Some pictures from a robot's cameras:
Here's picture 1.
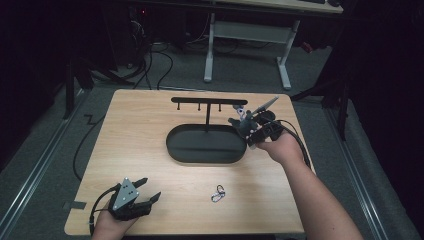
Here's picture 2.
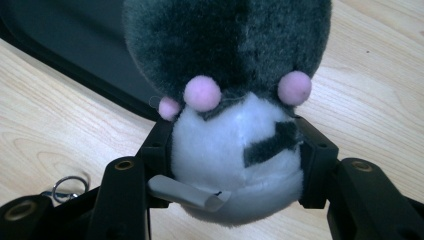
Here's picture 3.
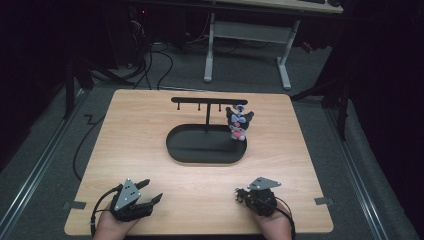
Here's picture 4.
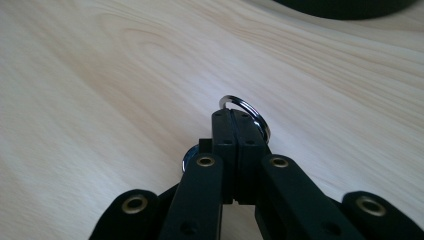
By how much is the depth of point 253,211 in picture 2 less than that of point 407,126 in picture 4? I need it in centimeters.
4.5 cm
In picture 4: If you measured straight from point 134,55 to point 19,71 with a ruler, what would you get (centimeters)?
7.9 cm
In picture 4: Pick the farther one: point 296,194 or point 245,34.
point 245,34
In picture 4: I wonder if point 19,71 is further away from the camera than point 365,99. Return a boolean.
true
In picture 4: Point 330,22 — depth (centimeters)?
15.1 cm
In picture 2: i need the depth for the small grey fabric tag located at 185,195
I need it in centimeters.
6.7 cm
